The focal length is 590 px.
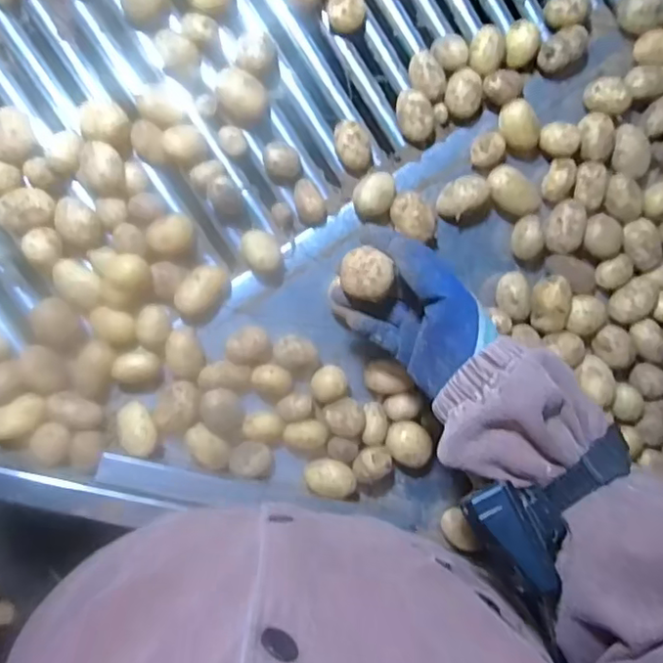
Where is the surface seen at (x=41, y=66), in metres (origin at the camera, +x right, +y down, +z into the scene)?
(-0.257, -0.235, 0.523)

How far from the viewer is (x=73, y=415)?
503 mm

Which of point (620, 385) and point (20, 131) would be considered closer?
point (20, 131)

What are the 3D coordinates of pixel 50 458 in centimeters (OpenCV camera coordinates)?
(-24.0, 10.8, 50.3)

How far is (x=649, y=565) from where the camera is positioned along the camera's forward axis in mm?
330

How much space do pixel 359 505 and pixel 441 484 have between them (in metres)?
0.092

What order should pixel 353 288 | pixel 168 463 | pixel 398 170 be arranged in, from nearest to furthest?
pixel 353 288, pixel 168 463, pixel 398 170

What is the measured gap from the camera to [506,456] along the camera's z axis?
0.382m

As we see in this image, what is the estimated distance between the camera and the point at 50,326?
20.21 inches

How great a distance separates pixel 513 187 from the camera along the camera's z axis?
1.819 ft

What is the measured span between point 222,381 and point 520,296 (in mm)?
291

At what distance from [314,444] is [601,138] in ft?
1.307

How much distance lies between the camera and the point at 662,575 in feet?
1.072

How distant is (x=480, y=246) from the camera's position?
0.592 metres

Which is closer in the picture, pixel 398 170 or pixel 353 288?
pixel 353 288

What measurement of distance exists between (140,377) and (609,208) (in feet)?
1.568

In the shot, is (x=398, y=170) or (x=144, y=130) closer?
(x=144, y=130)

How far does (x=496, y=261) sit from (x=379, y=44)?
0.238 meters

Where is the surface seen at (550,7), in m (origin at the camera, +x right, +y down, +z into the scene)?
(0.212, -0.314, 0.572)

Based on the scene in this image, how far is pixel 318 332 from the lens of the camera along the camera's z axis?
56.8cm

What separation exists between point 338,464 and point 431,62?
38.1cm

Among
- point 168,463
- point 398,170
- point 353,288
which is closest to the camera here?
point 353,288

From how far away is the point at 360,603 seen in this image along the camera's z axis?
0.289 m
